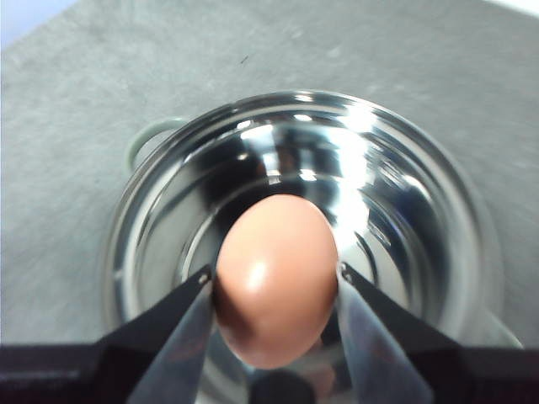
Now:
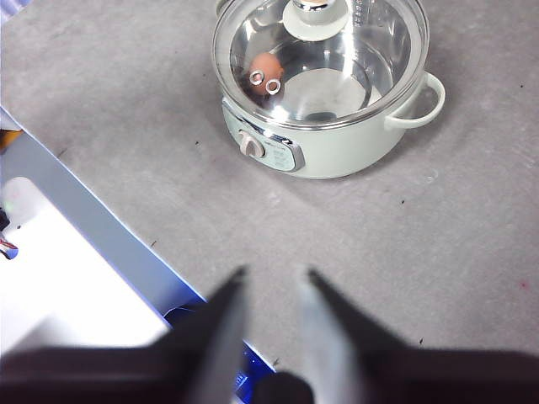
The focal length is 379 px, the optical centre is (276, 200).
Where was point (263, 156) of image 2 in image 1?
out of view
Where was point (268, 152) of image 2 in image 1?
out of view
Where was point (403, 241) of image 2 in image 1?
out of view
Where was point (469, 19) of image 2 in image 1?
[517, 149]
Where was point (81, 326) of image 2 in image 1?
out of view
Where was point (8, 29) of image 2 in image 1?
out of view
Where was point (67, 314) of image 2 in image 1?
out of view
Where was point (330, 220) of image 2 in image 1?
out of view
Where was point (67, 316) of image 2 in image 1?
out of view
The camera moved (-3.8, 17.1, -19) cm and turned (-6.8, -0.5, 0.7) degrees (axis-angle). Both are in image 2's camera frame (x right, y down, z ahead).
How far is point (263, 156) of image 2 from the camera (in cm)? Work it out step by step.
Same point in image 1: out of view, so can't triangulate
Estimated depth ~ 45.4 cm
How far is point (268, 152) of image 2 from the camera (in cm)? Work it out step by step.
Same point in image 1: out of view, so can't triangulate
Estimated depth ~ 44.1 cm
